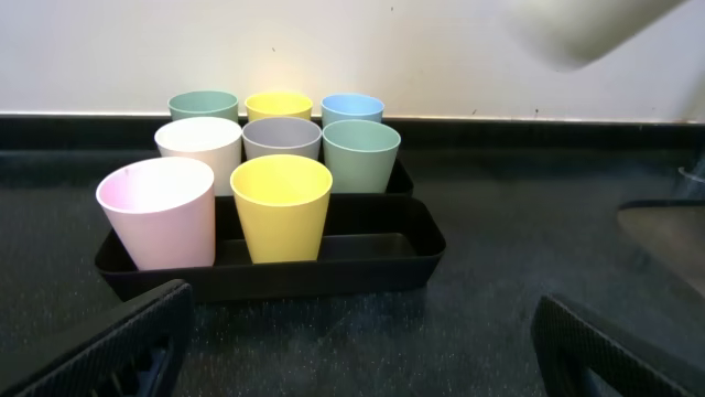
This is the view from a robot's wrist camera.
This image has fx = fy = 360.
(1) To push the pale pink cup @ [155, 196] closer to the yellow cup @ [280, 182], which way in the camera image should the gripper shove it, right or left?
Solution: right
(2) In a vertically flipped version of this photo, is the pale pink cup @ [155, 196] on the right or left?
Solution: left
